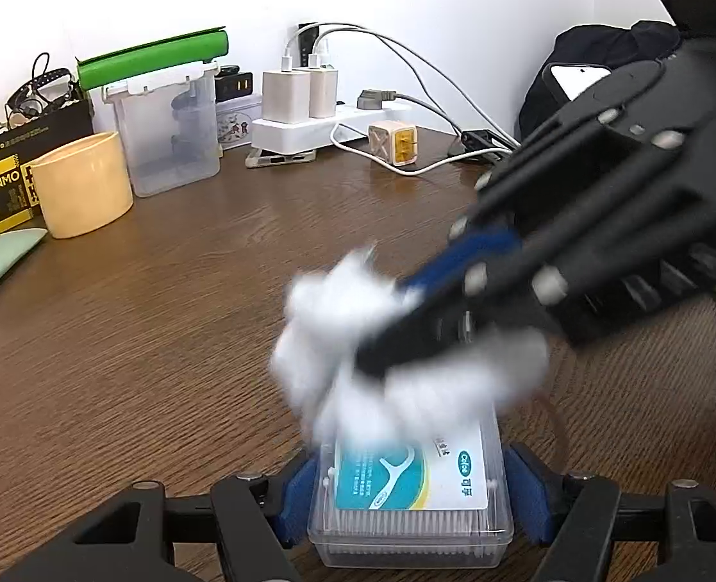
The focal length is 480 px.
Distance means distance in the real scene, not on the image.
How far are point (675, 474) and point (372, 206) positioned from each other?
10.87 inches

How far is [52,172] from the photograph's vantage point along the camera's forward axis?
335 mm

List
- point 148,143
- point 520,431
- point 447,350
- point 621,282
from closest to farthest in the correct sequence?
1. point 621,282
2. point 447,350
3. point 520,431
4. point 148,143

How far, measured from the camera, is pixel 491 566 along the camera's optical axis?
0.367ft

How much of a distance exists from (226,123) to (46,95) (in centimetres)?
22.8

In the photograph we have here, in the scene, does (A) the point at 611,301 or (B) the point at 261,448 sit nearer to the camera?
(A) the point at 611,301

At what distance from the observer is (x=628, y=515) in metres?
0.078

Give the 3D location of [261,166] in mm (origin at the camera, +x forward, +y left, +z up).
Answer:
(464, 97, 125)

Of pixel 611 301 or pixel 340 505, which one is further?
pixel 340 505

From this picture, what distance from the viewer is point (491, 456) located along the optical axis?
0.120m

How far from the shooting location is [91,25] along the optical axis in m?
0.445

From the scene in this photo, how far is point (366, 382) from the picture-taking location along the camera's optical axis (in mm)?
119

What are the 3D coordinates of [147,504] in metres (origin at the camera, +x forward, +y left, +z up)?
(0.081, 0.042, -0.040)

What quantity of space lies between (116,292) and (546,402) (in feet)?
0.826

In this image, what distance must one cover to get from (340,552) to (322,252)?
206 mm

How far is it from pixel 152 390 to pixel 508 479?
15.5 centimetres

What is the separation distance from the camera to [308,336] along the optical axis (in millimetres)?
121

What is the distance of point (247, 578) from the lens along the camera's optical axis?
61mm

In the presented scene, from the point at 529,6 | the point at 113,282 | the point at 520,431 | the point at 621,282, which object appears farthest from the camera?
the point at 529,6

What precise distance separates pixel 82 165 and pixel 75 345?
19.2cm

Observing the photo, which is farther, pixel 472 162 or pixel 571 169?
pixel 472 162

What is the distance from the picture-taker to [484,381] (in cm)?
11.0

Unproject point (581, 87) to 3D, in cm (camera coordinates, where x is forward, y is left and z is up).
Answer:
(28.7, -14.9, 14.6)
